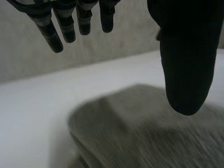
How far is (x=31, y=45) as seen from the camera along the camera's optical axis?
0.57m

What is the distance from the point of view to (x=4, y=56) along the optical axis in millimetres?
554

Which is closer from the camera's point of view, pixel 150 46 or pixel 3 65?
pixel 3 65

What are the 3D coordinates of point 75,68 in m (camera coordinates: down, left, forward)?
(-0.079, 0.175, 0.660)

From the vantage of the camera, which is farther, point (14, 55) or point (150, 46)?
point (150, 46)

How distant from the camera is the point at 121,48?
0.73m

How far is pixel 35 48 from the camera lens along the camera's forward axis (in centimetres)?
58.3

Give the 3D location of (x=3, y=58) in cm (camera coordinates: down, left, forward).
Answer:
(-10.7, 44.4, 55.6)

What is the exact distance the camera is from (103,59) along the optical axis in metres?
0.71

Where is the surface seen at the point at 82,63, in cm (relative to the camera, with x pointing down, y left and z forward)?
(-10.8, 14.7, 67.7)

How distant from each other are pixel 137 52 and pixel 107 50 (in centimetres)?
18.0

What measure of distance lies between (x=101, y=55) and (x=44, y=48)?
26.6 centimetres

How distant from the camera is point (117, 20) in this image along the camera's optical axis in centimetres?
66.7

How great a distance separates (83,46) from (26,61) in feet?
0.84

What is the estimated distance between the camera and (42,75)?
62.7 cm

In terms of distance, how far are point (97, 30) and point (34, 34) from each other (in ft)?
0.90

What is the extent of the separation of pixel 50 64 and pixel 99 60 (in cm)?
23.4

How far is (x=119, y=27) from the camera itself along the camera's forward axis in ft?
2.24

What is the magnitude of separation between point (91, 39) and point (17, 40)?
30.5cm

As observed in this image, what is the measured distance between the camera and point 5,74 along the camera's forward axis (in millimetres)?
576
